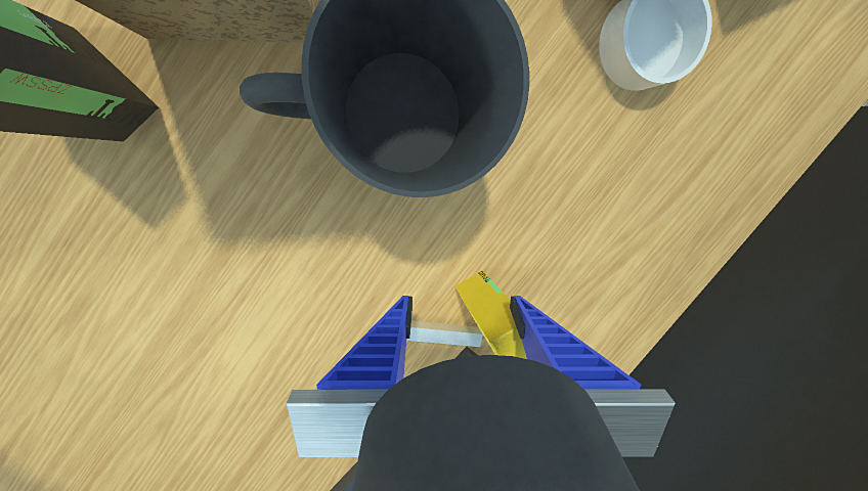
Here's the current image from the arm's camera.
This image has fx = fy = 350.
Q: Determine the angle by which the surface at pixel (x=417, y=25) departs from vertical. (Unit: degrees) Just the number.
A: 3
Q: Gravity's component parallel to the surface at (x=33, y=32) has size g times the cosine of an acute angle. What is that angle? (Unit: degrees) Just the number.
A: 0
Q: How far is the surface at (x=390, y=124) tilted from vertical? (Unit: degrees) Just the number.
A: 90
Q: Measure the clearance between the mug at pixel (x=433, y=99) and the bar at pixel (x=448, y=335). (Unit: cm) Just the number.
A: 9
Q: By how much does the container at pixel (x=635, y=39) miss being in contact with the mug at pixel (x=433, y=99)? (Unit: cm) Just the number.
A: 9
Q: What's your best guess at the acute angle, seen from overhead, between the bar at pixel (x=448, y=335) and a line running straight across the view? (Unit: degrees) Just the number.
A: 10
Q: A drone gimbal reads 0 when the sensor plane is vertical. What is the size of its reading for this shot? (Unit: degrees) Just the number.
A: 74
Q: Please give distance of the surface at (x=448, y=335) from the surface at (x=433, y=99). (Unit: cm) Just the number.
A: 15
